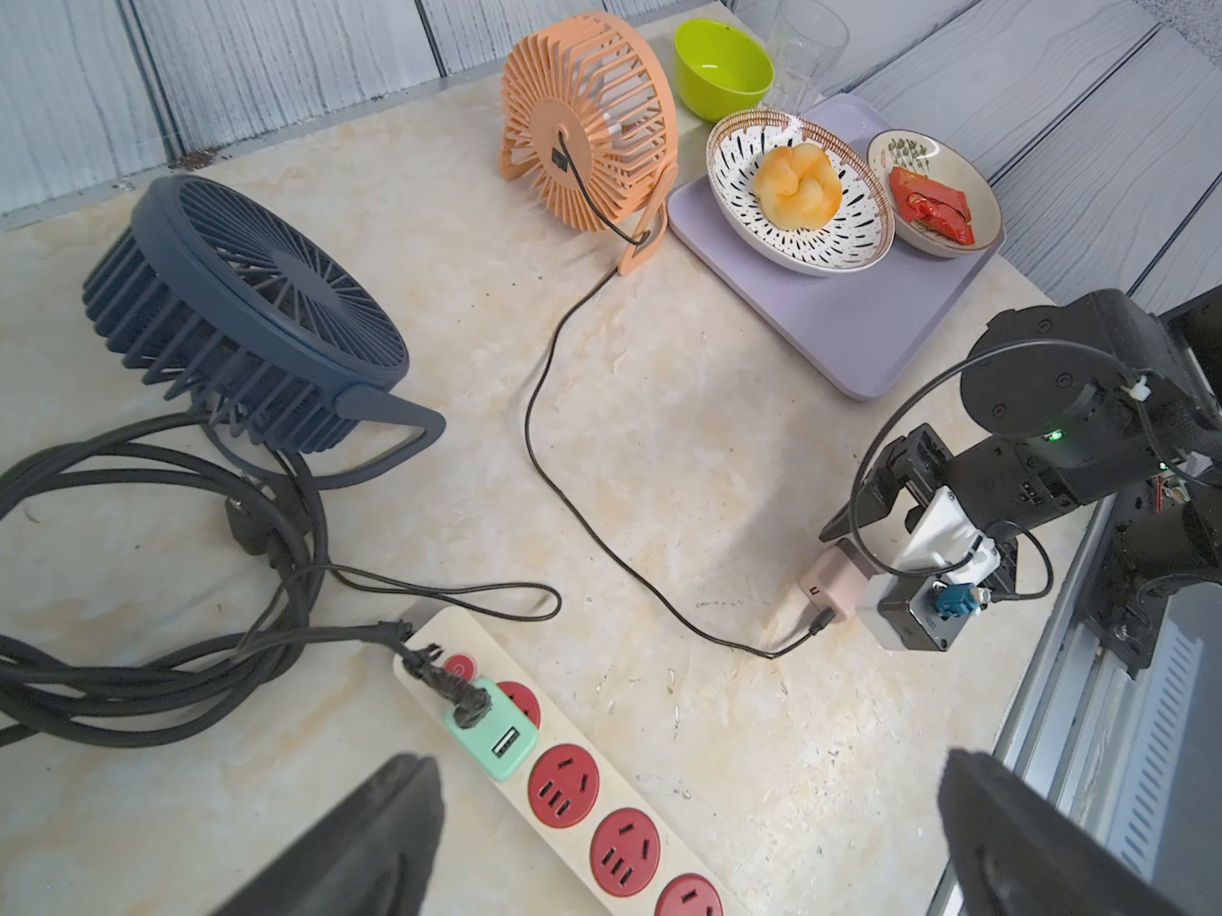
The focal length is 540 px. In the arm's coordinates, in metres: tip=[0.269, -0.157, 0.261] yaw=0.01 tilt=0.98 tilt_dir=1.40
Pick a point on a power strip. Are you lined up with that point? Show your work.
Power strip: at (616, 844)
Going straight down, the gripper lands at: (562, 766)
Gap right in the image ≈ 0.031 m
Gap up in the image ≈ -0.033 m
Image right, in the arm's axes = (cos(yaw), sin(yaw)) = (cos(0.01), sin(0.01)) = (1.000, 0.010)
Image up, in the arm's axes = (-sin(yaw), cos(yaw)) = (-0.010, 1.000)
Move = gap right · image right + gap up · image up = 0.031 · (1.000, 0.010) + (-0.033) · (-0.010, 1.000) = (0.031, -0.033) m
Goal = tip + move = (0.269, -0.157) + (0.031, -0.033) = (0.300, -0.190) m
Length of the move = √(0.031² + (-0.033)²) = 0.045 m
Lined up (within 0.02 m)? 0.045 ≥ 0.02, so no
